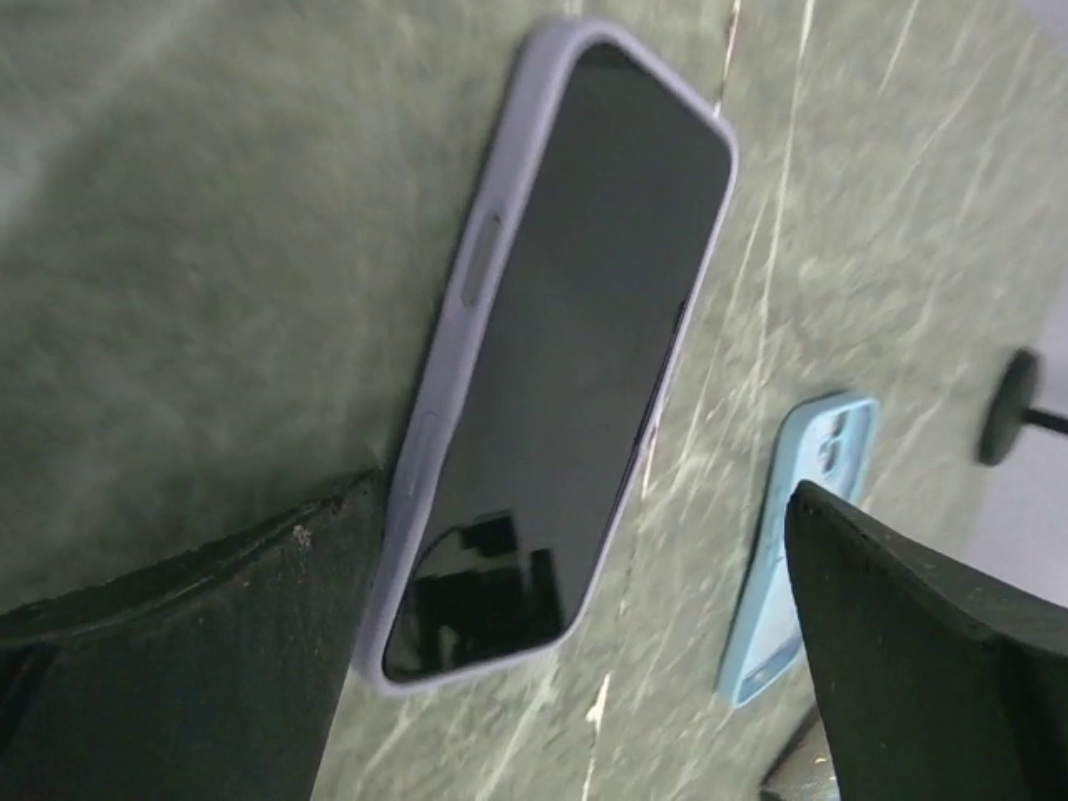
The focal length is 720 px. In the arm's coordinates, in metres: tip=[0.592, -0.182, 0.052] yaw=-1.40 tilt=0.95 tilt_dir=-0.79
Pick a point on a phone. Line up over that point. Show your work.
Phone: pixel (569, 351)
Going straight down, the gripper lands at: (505, 454)
Gap right in the picture ≈ 0.020 m
Gap up in the picture ≈ 0.020 m
Picture right, in the arm's axes = (cos(yaw), sin(yaw)) = (cos(-1.40), sin(-1.40)) = (0.170, -0.985)
Picture up, in the arm's axes = (-sin(yaw), cos(yaw)) = (0.985, 0.170)
Move = gap right × picture right + gap up × picture up = 0.020 × (0.170, -0.985) + 0.020 × (0.985, 0.170) = (0.023, -0.016) m
New position = tip + move = (0.592, -0.182) + (0.023, -0.016) = (0.615, -0.198) m
Distance to move = √(0.023² + (-0.016)²) = 0.028 m
Lined up already (within 0.02 m)? 0.028 ≥ 0.02, so no
